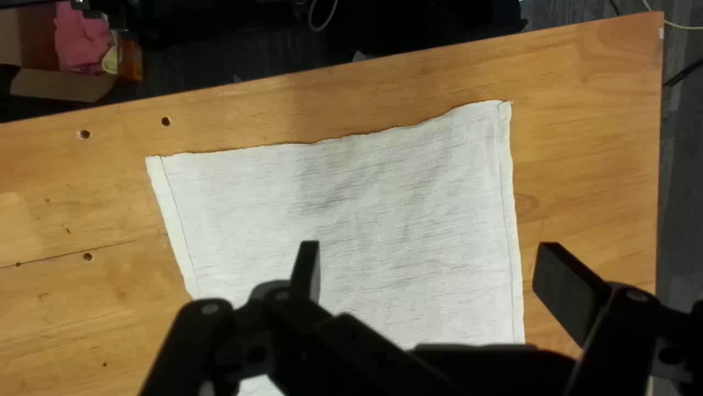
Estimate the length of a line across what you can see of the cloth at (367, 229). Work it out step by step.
Physical span ≈ 40.2 cm
Edges: (171, 242), (515, 220)
Span in the image = √((515 − 171)² + (242 − 220)²) = 345 px
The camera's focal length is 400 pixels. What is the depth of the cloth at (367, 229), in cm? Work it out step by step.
Depth = focal length × physical span / span in the image = 400 × 40.2 / 345 = 46.6 cm
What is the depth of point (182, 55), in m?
1.188
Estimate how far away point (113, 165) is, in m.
0.417
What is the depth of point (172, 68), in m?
1.195
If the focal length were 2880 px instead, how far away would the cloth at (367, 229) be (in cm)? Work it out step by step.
Depth = focal length × physical span / span in the image = 2880 × 40.2 / 345 = 335.6 cm
